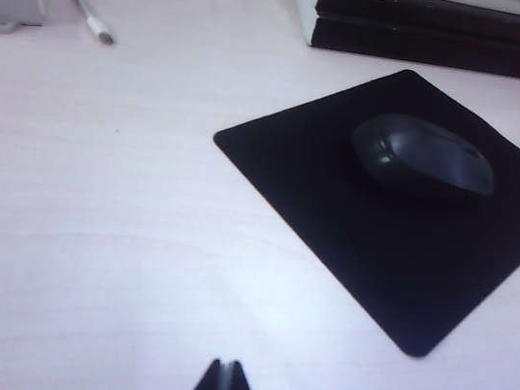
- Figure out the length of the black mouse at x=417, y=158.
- 9.5 centimeters.
